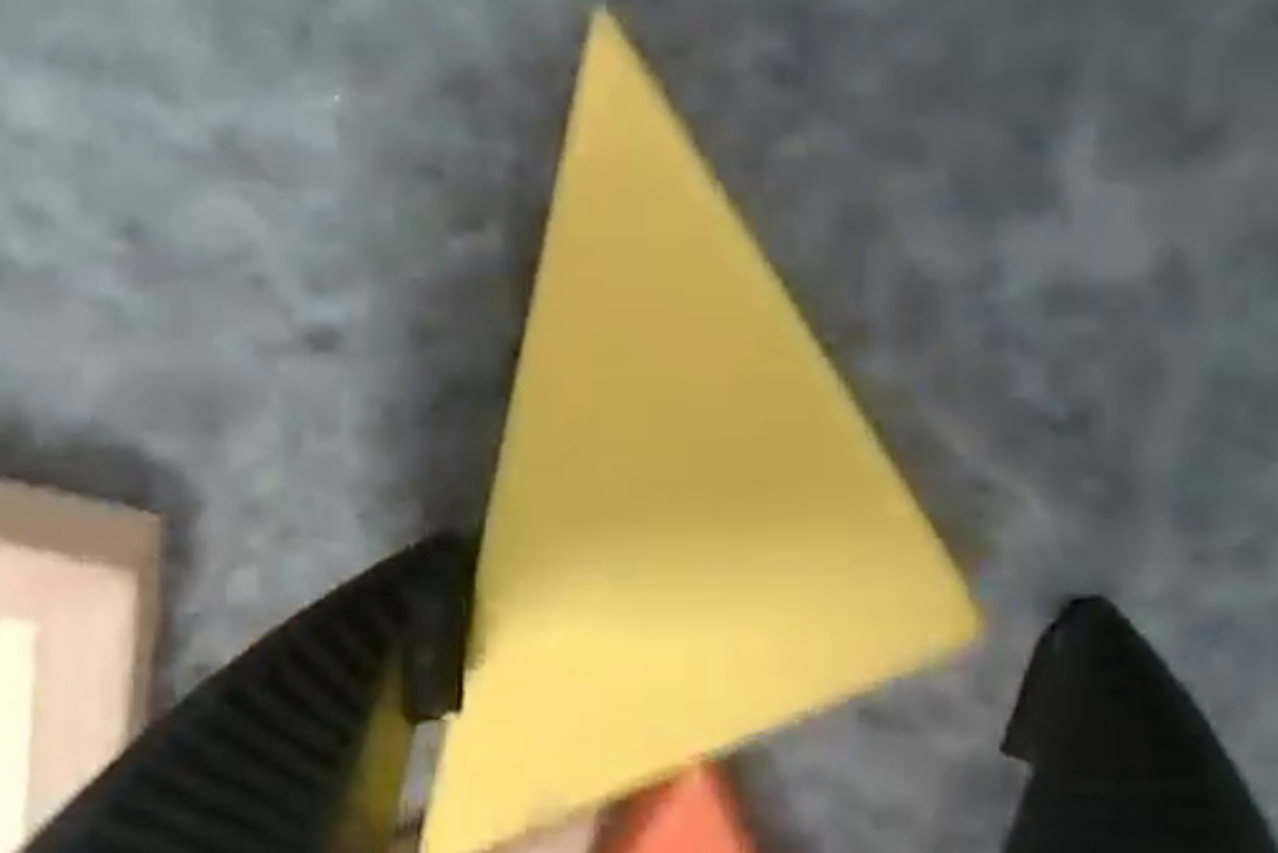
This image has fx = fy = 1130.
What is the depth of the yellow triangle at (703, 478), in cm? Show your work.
True size ≈ 3.9 cm
Endpoints: (503, 438), (930, 524)
Apparent size = √((930 − 503)² + (524 − 438)²) = 436 px
Depth = focal length × true size ÷ apparent size = 1130 × 3.9 ÷ 436 = 10.1 cm
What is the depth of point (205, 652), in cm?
12.3
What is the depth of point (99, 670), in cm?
11.2
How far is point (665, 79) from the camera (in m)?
0.093
